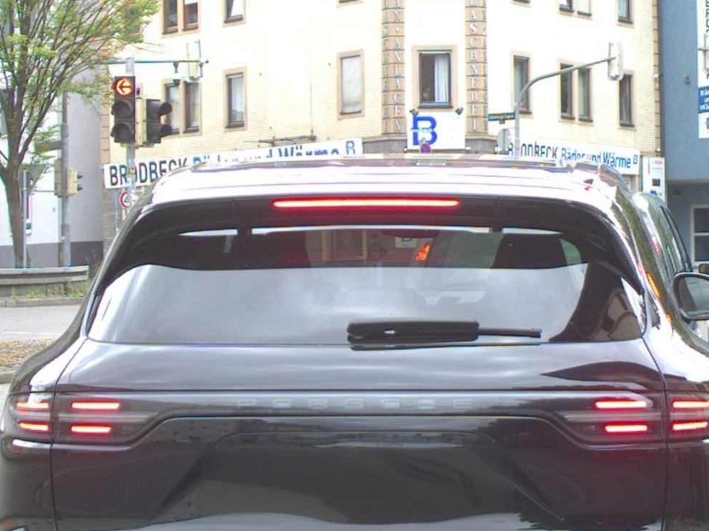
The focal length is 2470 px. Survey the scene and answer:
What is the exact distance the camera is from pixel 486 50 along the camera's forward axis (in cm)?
6896

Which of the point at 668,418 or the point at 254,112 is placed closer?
the point at 668,418

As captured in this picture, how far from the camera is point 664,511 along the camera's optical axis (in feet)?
18.2

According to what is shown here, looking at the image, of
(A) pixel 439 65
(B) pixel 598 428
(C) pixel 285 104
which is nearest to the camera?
(B) pixel 598 428

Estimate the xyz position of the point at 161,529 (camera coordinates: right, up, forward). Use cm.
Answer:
(-45, -61, 579)

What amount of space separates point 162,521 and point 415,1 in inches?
2511

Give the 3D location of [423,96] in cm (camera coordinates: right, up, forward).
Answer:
(194, 469, 6887)

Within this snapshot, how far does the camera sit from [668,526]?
564 cm

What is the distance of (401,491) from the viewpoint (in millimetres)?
5520

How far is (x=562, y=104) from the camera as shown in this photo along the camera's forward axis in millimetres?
71822

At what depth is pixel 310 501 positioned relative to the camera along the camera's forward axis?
554 centimetres

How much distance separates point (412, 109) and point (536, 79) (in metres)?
4.36

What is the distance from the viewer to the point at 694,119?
257 ft

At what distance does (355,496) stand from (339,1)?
66580 mm

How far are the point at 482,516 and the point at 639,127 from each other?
71.0 metres

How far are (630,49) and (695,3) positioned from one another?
4.03m

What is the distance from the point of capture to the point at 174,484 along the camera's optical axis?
5663 mm

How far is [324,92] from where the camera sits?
72288 millimetres

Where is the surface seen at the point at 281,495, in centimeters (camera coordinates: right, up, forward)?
(-17, -52, 562)

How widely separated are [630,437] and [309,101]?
67569 mm

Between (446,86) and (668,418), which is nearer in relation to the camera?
(668,418)

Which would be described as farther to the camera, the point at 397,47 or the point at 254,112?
the point at 254,112

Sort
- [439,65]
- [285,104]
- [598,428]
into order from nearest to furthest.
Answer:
[598,428], [439,65], [285,104]
